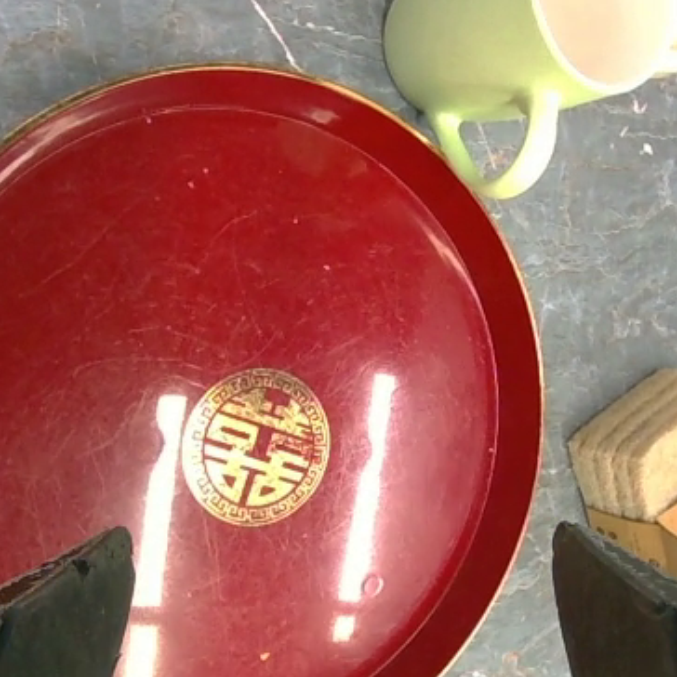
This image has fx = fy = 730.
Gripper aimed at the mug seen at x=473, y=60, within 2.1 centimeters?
No.

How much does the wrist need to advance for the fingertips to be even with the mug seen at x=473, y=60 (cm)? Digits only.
21.1

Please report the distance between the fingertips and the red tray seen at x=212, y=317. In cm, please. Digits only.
17.8

